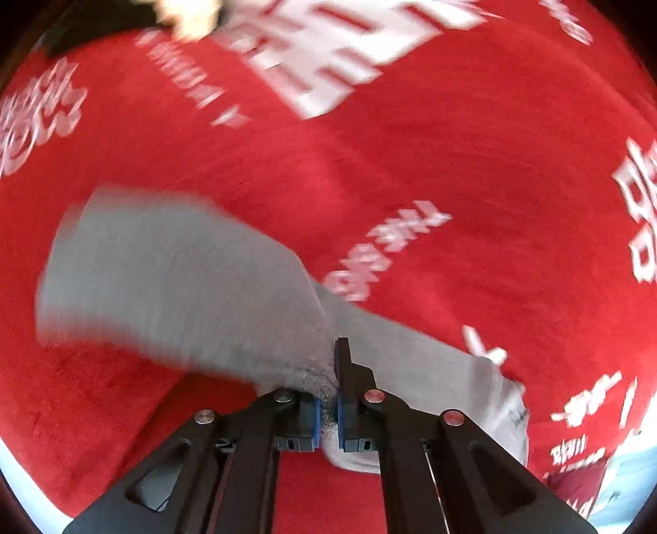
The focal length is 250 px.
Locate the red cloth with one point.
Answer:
(451, 164)

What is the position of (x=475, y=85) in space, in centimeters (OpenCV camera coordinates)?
(15.9, -21.0, 18.0)

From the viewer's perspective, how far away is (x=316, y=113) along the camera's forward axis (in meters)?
0.255

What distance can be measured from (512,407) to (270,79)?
0.556m

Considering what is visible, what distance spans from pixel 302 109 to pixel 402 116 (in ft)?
0.371

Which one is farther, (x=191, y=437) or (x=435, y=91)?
(x=435, y=91)

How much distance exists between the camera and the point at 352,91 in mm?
241

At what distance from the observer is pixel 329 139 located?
9.95 inches

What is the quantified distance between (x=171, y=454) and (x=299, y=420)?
4.7 cm

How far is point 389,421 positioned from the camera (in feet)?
0.223

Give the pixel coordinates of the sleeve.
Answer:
[184, 296]

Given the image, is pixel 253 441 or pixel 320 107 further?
pixel 320 107

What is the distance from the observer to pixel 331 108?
0.842 feet

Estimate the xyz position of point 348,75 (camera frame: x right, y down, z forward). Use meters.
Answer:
(0.023, -0.243, 0.232)

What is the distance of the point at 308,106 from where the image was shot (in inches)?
9.88

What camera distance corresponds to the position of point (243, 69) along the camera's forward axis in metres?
0.210

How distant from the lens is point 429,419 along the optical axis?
68 millimetres

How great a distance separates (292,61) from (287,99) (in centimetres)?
8.5

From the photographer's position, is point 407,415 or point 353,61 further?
point 353,61
